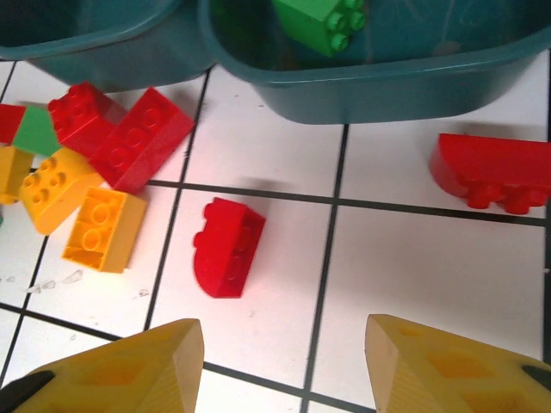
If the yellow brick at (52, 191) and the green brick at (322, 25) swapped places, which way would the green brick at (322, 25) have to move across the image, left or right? Left.
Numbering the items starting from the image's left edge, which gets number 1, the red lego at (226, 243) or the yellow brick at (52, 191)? The yellow brick.
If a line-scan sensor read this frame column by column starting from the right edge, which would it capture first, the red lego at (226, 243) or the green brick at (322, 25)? The green brick.
